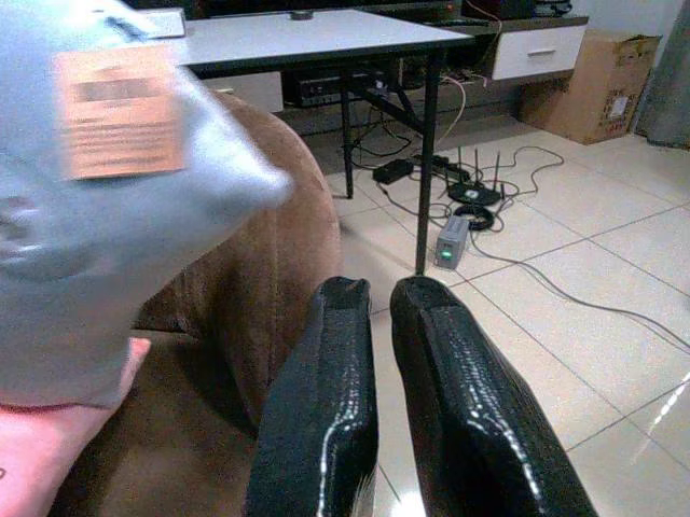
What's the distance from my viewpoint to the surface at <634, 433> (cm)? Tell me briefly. The estimated depth of the surface at <634, 433> from the camera is 89.3cm.
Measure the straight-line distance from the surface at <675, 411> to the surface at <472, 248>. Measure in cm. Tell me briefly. Measured point to point, the surface at <675, 411> and the surface at <472, 248> are 68.8cm apart.
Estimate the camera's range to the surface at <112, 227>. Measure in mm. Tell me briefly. The surface at <112, 227> appears at a camera distance of 245mm.
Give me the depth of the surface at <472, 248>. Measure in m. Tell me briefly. The camera is separated from the surface at <472, 248> by 1.451m.
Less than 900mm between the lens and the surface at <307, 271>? Yes.
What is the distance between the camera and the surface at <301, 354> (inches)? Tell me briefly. The range from the camera to the surface at <301, 354> is 2.7in.
